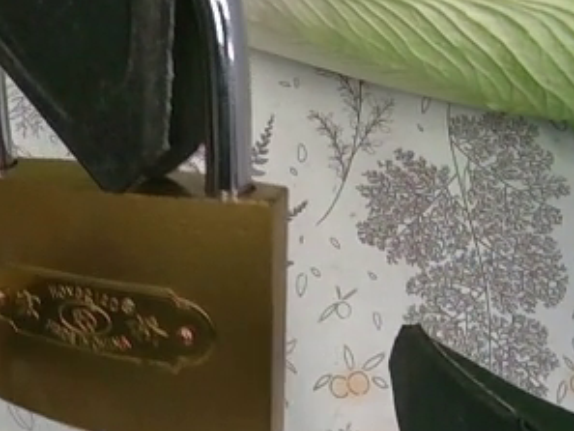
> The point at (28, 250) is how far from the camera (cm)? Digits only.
13.2
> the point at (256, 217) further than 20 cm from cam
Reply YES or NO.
NO
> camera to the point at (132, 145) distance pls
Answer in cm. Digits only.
11.5
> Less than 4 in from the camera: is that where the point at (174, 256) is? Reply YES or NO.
NO
